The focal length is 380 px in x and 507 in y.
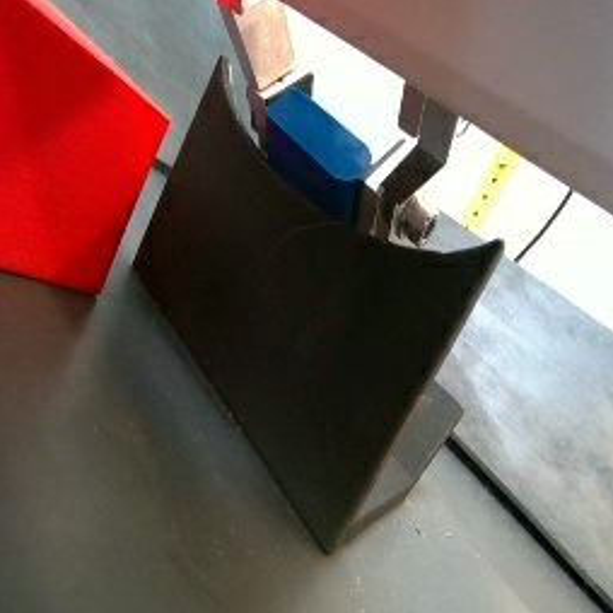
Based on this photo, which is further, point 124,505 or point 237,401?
point 237,401

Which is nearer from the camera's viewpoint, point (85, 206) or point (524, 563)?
point (85, 206)

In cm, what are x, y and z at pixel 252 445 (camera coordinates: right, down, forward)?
(-1.7, 3.2, 11.7)

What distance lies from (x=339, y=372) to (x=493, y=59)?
0.219 ft

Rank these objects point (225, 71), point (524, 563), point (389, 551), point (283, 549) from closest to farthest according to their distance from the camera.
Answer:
1. point (283, 549)
2. point (389, 551)
3. point (225, 71)
4. point (524, 563)

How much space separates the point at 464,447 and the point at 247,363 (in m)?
0.229

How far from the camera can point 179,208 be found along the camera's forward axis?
15.0 cm

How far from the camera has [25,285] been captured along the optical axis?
0.100 metres

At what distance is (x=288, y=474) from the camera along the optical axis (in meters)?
0.111

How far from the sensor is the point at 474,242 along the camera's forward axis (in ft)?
1.413

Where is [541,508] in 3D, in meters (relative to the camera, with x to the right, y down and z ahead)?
(0.166, 0.107, 0.267)

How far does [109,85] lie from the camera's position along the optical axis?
3.83 inches

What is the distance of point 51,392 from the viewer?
7.9 cm

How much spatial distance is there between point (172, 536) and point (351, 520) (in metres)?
0.049

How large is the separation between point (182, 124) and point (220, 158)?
29.6 cm

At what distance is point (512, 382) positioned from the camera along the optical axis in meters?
0.325

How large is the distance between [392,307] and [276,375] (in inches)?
1.55

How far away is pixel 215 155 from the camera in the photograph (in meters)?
0.143

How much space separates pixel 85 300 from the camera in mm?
114

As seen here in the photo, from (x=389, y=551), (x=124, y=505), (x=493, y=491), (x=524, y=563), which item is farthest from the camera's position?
(x=493, y=491)

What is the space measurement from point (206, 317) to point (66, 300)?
0.143 feet

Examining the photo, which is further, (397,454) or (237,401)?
(397,454)

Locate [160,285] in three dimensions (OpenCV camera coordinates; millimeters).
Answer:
(-58, -6, 149)
